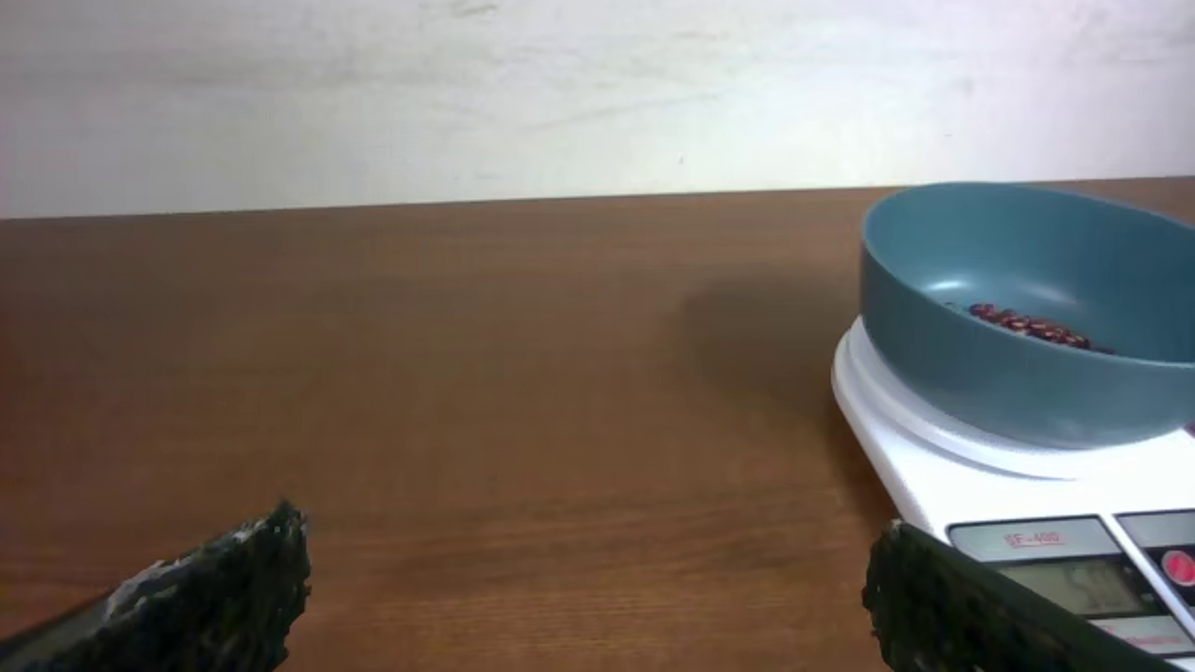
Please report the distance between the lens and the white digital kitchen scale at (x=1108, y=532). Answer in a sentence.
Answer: The camera sees the white digital kitchen scale at (x=1108, y=532) at a depth of 24.8 cm.
